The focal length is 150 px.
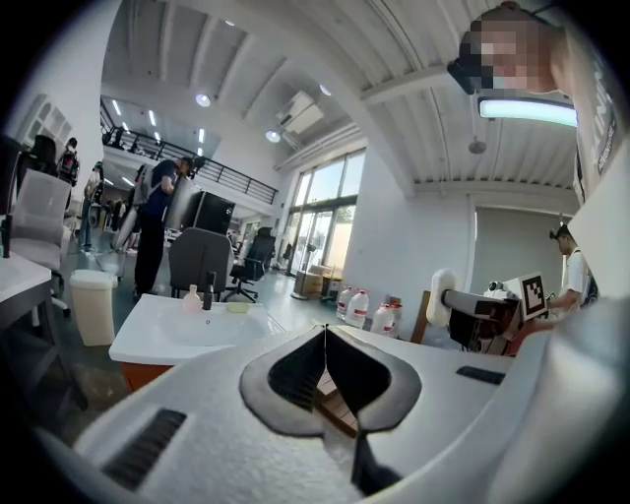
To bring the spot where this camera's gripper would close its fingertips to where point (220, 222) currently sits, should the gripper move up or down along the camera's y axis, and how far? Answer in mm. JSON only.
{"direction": "up", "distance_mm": 365}

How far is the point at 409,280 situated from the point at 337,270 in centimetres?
164.8

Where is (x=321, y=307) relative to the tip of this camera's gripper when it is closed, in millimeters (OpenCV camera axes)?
(42, 938, 2446)

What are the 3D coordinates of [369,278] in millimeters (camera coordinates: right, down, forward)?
(994, 508, 2792)

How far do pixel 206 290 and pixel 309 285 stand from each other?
2.750 m

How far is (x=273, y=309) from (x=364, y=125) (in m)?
2.548

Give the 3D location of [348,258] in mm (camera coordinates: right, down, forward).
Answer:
(665, 139, 3212)

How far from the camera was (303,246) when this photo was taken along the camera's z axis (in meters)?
4.810

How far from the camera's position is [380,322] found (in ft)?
5.770

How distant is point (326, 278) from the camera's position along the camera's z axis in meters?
3.227

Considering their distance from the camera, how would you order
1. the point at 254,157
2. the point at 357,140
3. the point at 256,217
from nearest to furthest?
1. the point at 357,140
2. the point at 254,157
3. the point at 256,217

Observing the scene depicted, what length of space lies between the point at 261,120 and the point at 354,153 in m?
4.311

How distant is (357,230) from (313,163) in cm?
371.4

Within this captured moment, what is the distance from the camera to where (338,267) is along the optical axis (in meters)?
3.644

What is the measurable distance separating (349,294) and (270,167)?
260.15 inches

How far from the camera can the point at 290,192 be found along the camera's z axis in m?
5.796

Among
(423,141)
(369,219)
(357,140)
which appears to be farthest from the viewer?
(357,140)

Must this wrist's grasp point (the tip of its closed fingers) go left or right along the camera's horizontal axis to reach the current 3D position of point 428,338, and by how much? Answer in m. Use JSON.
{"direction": "right", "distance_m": 1.487}

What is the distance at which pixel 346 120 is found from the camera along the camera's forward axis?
12.557 ft

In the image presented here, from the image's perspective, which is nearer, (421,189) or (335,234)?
(421,189)

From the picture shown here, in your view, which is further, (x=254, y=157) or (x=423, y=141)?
(x=254, y=157)

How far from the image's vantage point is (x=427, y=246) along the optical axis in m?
2.157

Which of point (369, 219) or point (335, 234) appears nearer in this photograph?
point (369, 219)

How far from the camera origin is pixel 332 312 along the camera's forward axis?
242.5 cm

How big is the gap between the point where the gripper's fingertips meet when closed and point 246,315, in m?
0.699

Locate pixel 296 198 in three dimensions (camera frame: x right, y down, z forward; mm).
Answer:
(-885, -2188, 5815)

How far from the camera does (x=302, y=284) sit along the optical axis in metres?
3.048
